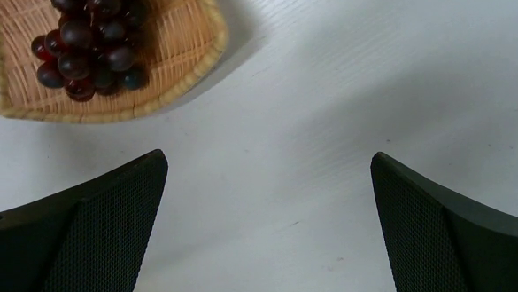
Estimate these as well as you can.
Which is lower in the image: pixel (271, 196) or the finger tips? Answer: Pixel (271, 196) is lower in the image.
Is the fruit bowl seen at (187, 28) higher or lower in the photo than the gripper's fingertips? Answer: The fruit bowl seen at (187, 28) is higher in the photo.
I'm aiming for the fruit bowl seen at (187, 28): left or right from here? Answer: The fruit bowl seen at (187, 28) is positioned to the gripper's left.
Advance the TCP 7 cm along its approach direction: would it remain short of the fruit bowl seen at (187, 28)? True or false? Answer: true
